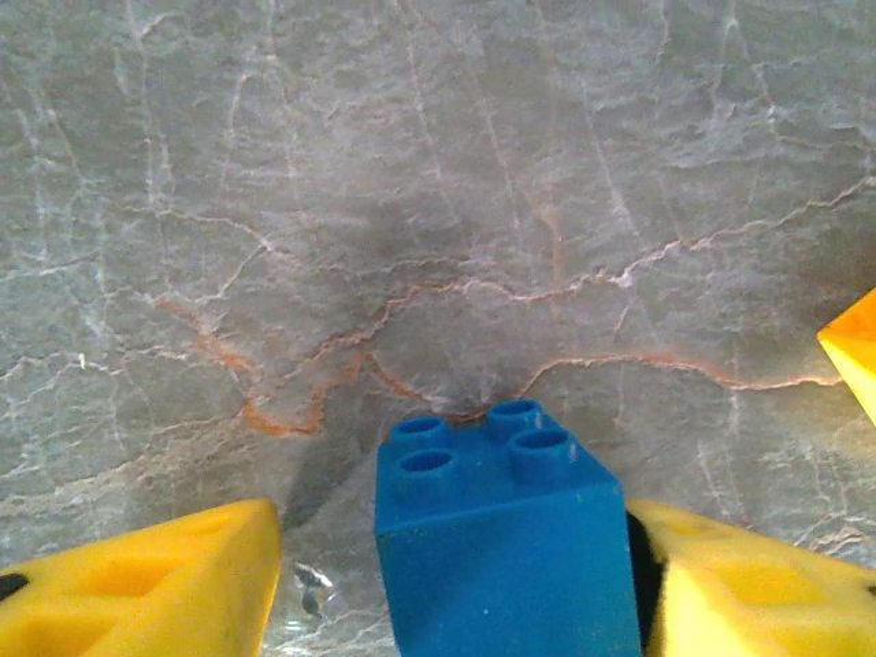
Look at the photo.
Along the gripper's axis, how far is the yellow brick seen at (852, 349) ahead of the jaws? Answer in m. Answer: 0.015
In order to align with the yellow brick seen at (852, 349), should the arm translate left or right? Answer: right
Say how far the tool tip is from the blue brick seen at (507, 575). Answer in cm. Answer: 2.6
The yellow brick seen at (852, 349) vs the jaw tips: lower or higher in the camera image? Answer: higher
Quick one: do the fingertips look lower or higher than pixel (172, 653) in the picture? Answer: higher
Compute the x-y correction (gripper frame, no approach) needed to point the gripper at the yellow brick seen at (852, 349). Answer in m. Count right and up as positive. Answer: 0.072, 0.028
